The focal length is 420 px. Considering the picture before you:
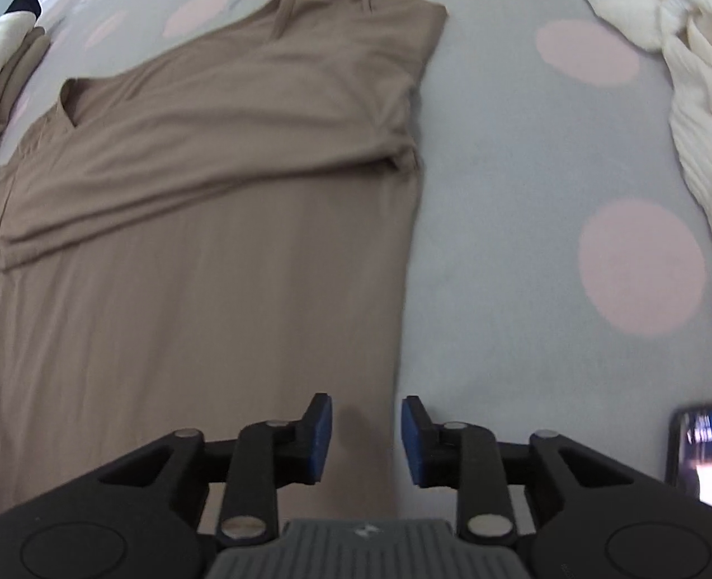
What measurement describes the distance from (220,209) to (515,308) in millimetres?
167

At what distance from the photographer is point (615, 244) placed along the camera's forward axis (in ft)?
0.568

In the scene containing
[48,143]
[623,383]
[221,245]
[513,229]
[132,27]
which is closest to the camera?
[623,383]

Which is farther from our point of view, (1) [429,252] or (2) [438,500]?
(1) [429,252]

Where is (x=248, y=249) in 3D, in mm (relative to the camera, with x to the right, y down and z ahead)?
(-57, -21, 217)

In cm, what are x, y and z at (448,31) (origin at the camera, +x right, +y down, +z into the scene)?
(6.0, -17.4, 23.8)

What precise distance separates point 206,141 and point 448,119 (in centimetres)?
14.8

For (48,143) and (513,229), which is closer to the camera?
(513,229)

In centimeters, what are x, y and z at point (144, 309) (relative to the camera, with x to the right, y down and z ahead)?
(-12.5, 1.1, 22.6)

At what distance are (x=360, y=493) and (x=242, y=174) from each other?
17.8 centimetres

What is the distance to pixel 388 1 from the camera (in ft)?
0.806

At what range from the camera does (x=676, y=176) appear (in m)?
0.173

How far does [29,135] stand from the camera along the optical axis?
0.331 metres

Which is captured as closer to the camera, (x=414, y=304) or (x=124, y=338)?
(x=414, y=304)

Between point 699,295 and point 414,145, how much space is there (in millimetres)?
163

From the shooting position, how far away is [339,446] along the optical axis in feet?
0.590

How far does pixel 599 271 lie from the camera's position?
172 millimetres

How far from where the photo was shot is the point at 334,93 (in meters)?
0.223

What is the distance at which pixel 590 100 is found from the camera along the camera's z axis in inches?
7.79

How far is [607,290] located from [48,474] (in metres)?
0.365

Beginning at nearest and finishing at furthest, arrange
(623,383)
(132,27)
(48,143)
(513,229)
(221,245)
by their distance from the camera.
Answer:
(623,383), (513,229), (221,245), (48,143), (132,27)

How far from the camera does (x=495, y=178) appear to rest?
0.652ft
